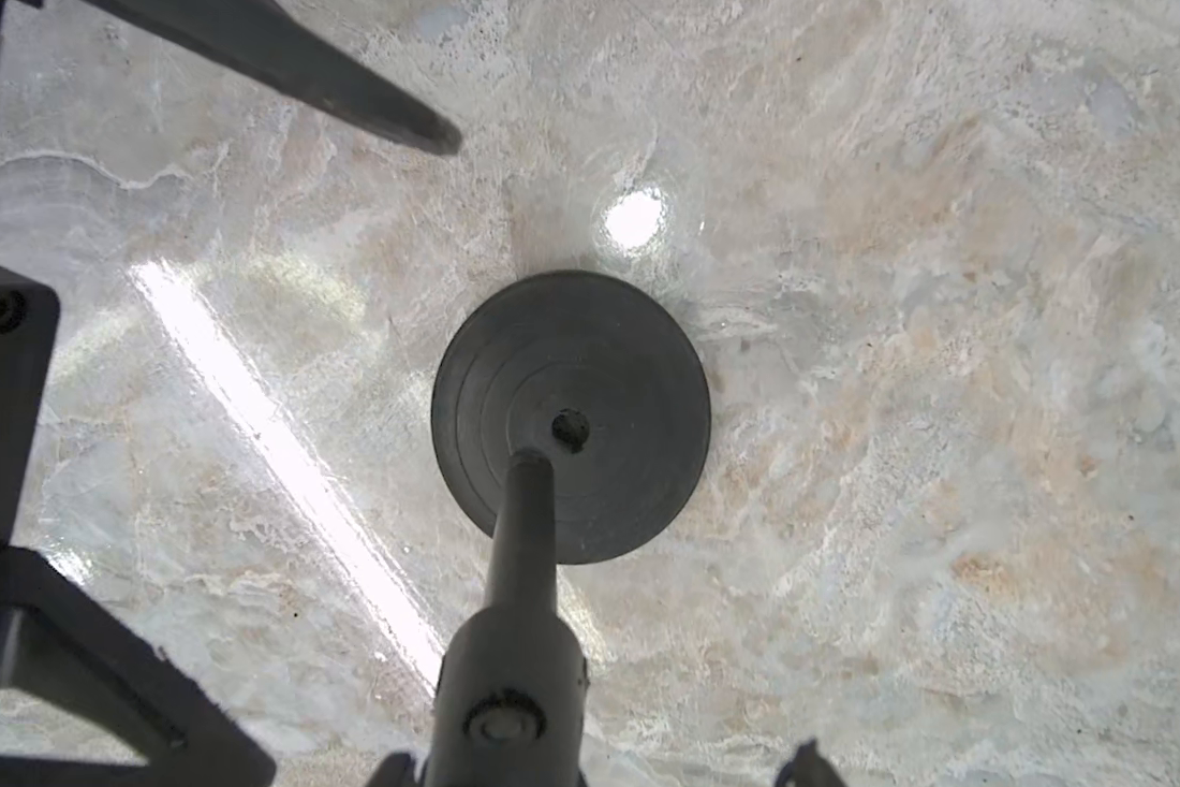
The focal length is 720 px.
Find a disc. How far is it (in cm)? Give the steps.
Location: (570, 373)
Edges: (441, 361), (701, 467)
Size in the image = sqrt((701 - 441)**2 + (467 - 361)**2) = 281 px
Physical size ~ 11.3 cm
Distance = focal length * physical size / size in the image = 720 * 11.3 / 281 = 29.0 cm
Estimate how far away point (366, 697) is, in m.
0.323
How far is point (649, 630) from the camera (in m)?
0.321
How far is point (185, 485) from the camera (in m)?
0.304
